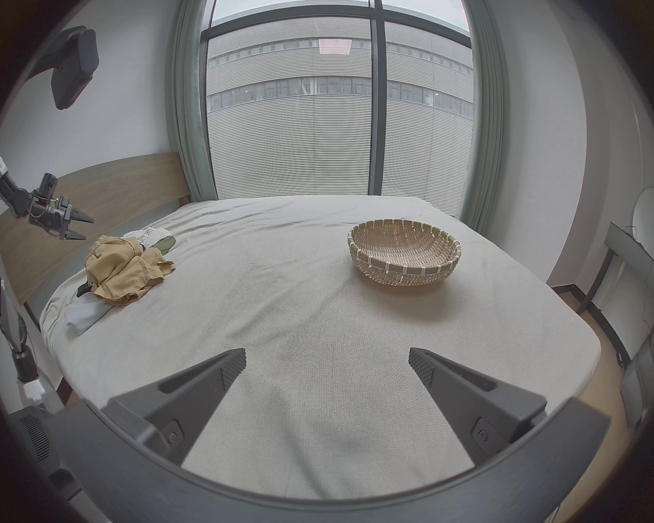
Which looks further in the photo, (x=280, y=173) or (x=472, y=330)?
(x=280, y=173)

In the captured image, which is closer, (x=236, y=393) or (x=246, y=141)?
(x=236, y=393)

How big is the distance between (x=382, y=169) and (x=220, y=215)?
3.773 feet

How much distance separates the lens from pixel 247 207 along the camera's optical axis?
994 millimetres

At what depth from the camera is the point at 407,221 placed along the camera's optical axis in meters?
0.492

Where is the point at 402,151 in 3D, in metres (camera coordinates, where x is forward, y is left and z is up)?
(1.153, -0.579, 0.850)

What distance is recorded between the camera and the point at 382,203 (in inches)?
40.05

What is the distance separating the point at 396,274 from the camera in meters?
0.311

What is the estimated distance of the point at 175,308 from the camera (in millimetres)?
309

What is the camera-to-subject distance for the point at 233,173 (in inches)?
51.69

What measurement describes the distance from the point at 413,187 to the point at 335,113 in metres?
0.852

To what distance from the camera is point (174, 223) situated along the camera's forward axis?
2.627ft

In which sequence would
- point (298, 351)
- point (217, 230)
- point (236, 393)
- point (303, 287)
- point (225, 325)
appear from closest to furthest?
point (236, 393)
point (298, 351)
point (225, 325)
point (303, 287)
point (217, 230)

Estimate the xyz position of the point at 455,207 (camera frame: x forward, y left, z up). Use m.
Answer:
(1.337, -1.164, 0.501)

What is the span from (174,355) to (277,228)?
536 millimetres

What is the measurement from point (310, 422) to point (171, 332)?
30.1 cm

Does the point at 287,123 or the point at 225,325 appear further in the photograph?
the point at 287,123

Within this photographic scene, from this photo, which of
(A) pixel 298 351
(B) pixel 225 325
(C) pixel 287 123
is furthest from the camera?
(C) pixel 287 123

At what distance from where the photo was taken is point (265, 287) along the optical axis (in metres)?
0.373

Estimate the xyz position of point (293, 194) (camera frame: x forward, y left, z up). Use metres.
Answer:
(1.421, 0.284, 0.575)

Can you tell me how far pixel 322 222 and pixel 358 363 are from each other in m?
0.573

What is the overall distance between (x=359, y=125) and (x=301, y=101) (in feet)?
1.588

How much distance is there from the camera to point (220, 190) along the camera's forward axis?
4.513ft
